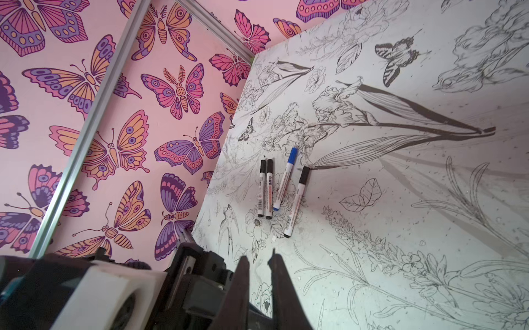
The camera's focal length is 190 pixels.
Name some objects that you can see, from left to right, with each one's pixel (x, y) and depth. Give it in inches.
black capped marker: [261, 207]; 17.4 in
black capped marker: [269, 205]; 16.7 in
black capped marker: [288, 232]; 14.2 in
blue capped marker: [291, 161]; 16.3 in

